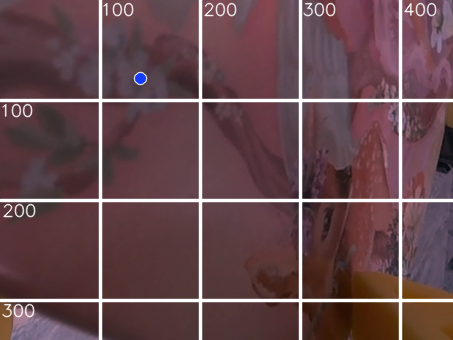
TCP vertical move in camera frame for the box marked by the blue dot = up
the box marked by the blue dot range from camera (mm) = 49
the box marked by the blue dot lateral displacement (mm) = left 4
